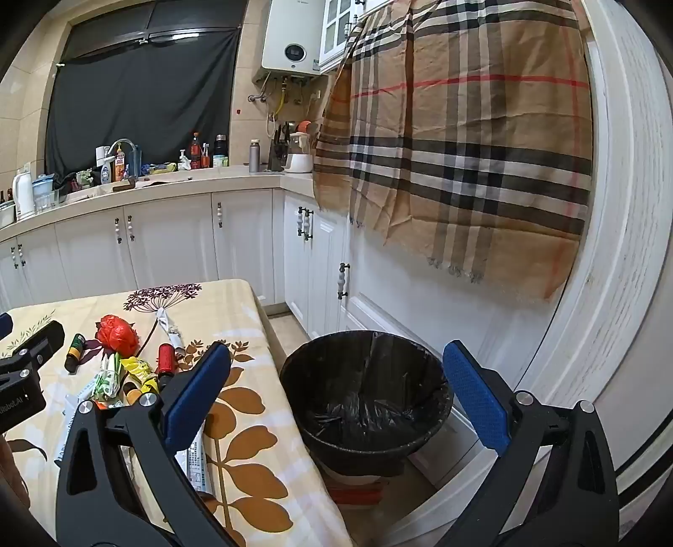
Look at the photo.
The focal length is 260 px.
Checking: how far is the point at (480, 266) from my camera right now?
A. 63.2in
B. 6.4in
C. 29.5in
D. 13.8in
D
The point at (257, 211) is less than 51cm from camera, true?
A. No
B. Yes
A
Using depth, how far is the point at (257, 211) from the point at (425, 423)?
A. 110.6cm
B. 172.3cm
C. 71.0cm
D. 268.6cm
A
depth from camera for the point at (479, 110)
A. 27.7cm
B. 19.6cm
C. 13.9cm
A
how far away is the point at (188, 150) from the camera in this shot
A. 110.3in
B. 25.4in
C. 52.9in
C
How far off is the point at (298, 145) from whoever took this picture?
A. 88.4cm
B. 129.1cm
B
